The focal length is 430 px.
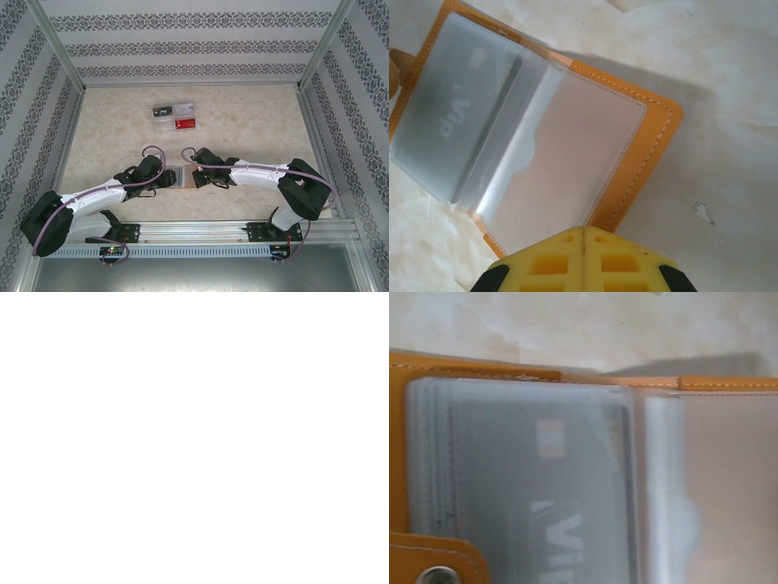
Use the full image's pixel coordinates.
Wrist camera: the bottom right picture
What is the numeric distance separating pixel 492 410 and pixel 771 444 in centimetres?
9.8

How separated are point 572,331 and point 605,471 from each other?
0.05 metres

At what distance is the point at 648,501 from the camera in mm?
137

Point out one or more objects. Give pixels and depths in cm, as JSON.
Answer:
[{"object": "VIP card", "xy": [550, 550], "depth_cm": 12.0}, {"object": "card holder", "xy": [592, 539], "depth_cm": 12.6}]

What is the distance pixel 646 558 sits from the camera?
135 mm

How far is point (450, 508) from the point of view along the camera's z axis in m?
0.11

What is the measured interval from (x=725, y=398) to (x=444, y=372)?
3.63 inches

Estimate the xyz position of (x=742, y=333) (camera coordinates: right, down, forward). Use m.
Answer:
(0.067, -0.044, 0.191)

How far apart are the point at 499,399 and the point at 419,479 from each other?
3.0cm

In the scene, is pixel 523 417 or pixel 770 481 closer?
pixel 523 417

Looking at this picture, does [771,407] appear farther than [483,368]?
Yes

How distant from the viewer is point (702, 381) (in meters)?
0.15

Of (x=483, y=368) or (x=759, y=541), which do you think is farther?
(x=759, y=541)

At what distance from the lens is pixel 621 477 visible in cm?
13.3

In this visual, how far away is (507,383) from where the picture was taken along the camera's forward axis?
120mm

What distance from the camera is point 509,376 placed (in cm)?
13.1

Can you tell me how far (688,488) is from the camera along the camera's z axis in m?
0.14

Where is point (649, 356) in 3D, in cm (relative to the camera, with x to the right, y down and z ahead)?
(2.4, -3.0, 16.4)
